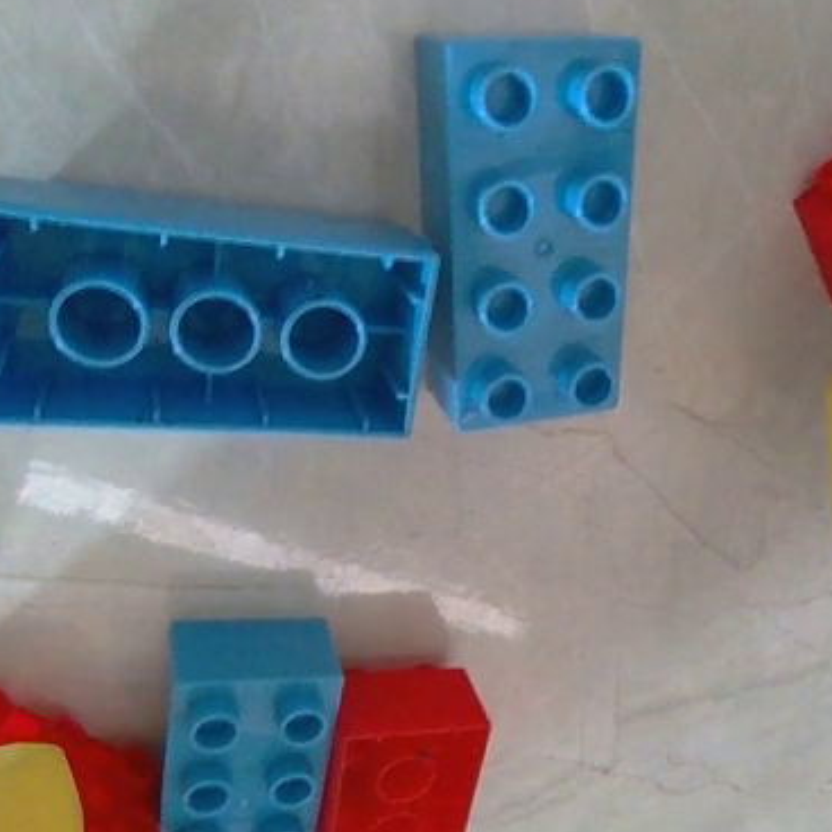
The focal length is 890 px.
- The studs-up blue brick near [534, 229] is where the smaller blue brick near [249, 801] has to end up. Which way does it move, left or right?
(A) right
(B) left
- A
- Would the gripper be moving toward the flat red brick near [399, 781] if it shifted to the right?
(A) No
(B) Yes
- A
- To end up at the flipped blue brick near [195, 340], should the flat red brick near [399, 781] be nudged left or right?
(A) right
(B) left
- B
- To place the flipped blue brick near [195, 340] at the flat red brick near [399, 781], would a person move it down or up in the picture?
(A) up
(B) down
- B
